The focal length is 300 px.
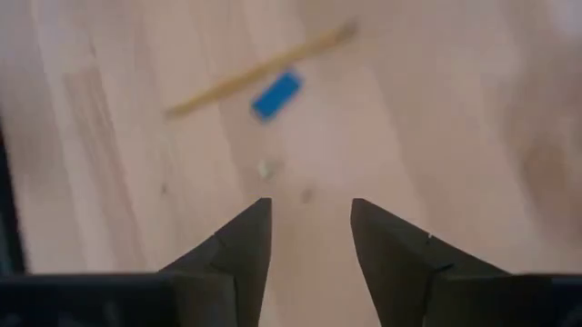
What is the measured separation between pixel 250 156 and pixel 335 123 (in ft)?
0.262

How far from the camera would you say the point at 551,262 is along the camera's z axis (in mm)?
246

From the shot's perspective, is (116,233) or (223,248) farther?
(116,233)

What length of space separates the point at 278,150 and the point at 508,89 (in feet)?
0.713

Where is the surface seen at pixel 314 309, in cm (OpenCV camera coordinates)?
(1.9, 12.2, 24.1)

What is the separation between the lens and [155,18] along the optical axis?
0.277m

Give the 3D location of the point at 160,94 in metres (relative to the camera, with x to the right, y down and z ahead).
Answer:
(-0.118, -0.060, 0.266)

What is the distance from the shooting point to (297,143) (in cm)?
26.0

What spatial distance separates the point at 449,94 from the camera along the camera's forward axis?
10.51 inches

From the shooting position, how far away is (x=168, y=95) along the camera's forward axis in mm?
266

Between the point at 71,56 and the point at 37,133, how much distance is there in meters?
0.076

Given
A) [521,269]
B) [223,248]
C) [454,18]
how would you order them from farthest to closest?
[454,18]
[521,269]
[223,248]

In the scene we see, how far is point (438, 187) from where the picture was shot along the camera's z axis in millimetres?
255

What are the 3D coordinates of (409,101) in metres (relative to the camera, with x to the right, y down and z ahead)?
(0.107, -0.054, 0.266)

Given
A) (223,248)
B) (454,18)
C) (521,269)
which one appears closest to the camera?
(223,248)

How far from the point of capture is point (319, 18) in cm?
27.7

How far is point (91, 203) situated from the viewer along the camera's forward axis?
253 millimetres

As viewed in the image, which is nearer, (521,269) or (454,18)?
(521,269)

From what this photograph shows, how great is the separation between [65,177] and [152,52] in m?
0.135

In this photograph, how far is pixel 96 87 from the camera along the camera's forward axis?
0.877ft

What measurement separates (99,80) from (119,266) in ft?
0.548

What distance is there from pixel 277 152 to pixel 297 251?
0.086m

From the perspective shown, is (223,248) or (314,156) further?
(314,156)
